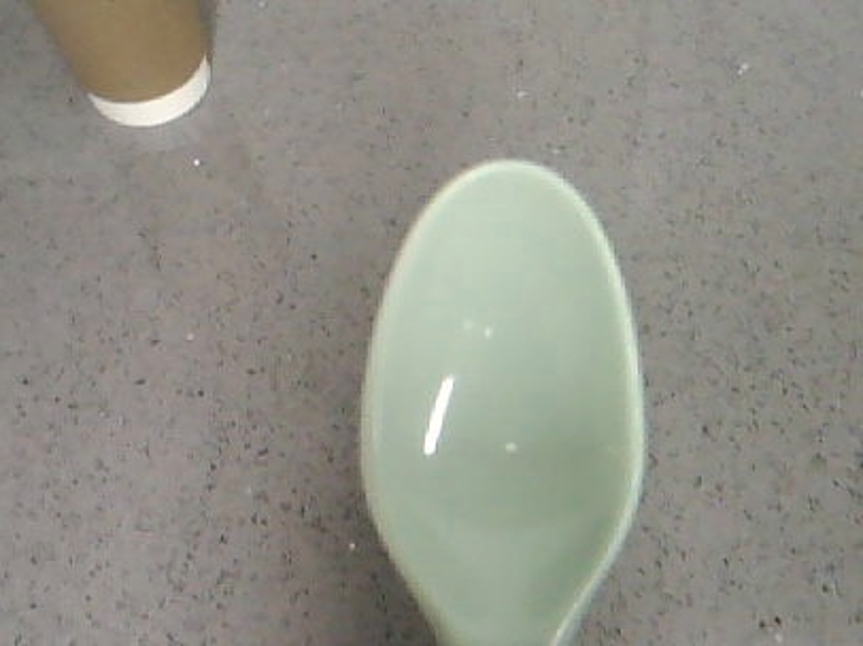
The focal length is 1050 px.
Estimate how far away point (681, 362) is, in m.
0.434
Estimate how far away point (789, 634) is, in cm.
38.5
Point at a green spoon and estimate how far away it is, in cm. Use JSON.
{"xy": [502, 392], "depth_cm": 13.3}
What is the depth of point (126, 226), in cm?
47.3
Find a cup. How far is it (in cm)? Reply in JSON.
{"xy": [137, 58], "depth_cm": 46.2}
